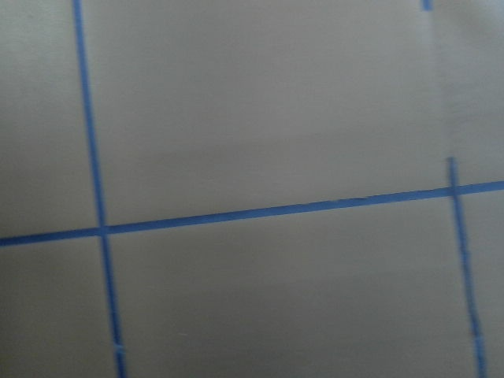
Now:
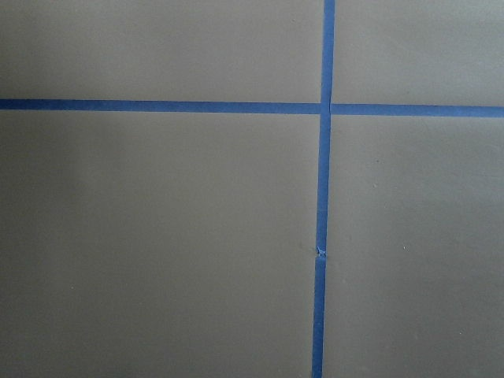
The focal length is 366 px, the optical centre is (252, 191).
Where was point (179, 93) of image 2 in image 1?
out of view
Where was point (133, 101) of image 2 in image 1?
out of view
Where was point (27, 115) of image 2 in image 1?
out of view
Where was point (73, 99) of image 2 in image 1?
out of view
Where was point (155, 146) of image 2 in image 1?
out of view
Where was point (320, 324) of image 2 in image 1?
out of view
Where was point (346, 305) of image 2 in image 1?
out of view
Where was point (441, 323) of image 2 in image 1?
out of view
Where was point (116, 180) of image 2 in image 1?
out of view
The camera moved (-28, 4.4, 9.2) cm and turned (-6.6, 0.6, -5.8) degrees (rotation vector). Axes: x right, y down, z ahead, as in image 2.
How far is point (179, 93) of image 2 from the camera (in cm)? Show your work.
In image 1: out of view, so can't triangulate
Estimated depth ≈ 33.7 cm
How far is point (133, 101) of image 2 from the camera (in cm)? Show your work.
In image 1: out of view, so can't triangulate
Estimated depth ≈ 33.8 cm
